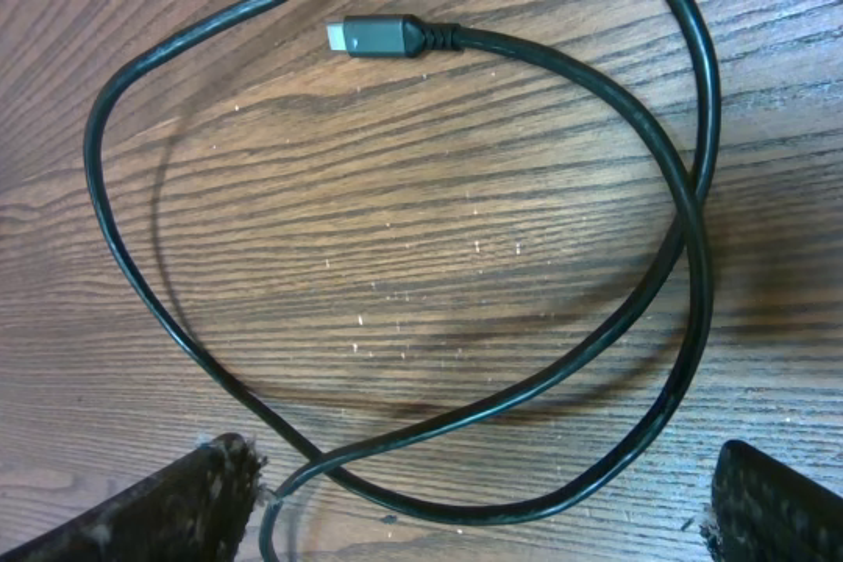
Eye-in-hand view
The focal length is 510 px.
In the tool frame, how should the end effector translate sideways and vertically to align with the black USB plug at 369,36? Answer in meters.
Left: 0.035 m, up: 0.074 m
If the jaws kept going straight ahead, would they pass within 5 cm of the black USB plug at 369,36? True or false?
False
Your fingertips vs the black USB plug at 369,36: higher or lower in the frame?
Lower
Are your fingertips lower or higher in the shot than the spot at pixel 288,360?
Lower
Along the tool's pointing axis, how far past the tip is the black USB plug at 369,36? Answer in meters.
Roughly 0.085 m
